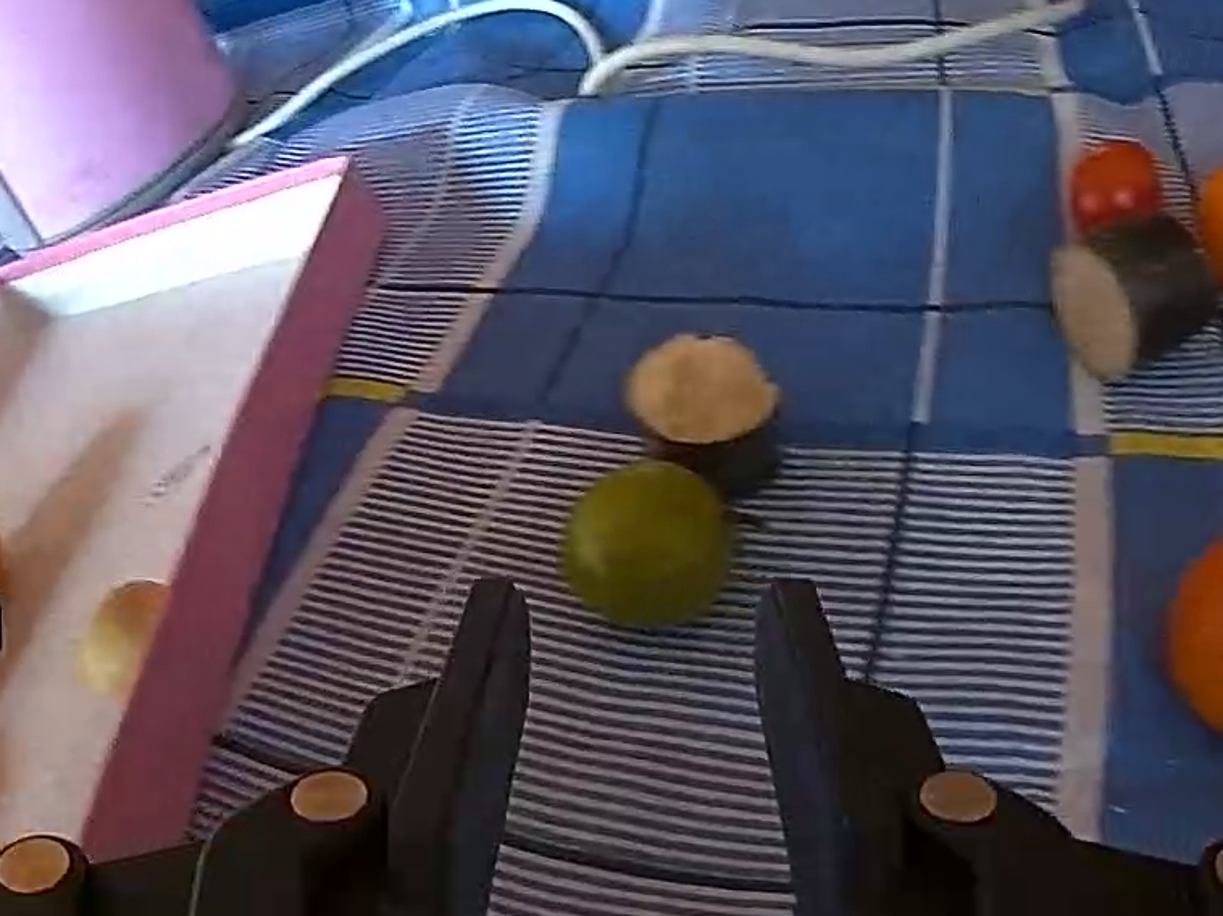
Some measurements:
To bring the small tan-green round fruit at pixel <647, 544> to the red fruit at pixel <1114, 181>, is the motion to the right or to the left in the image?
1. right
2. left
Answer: 1
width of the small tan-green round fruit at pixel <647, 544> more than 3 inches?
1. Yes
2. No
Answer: 2
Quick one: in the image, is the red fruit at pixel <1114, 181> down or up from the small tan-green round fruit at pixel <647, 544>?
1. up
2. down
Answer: 1
